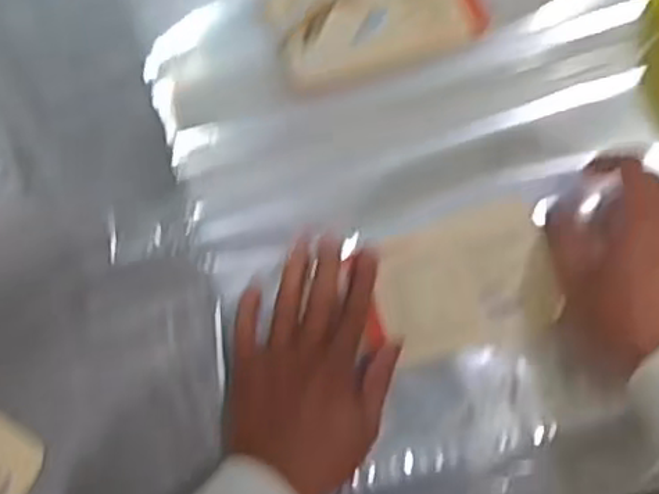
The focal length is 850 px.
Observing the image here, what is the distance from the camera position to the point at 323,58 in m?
0.556

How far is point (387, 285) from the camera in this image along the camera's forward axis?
0.574 meters

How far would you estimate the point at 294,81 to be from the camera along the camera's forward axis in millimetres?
561

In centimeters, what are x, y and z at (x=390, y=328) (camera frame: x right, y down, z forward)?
(3.9, 5.4, 56.8)

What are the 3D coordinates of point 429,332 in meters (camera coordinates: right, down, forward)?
(0.065, 0.057, 0.569)

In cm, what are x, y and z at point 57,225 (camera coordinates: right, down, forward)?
(-19.6, -1.5, 59.6)

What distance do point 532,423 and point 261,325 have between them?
189mm

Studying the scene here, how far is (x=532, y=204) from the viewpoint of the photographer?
584 mm

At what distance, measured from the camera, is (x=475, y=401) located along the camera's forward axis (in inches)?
22.43

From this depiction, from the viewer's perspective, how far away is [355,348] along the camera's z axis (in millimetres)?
559

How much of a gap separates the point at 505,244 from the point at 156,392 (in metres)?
0.259

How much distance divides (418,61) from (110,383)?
0.992ft

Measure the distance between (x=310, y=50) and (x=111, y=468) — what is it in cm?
31.4

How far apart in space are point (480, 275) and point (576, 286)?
6.0 cm

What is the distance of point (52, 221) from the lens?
0.596 metres

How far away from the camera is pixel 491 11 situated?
0.559 metres

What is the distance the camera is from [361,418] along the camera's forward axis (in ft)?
1.813

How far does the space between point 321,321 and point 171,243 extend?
0.120 metres

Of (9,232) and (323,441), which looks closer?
(323,441)
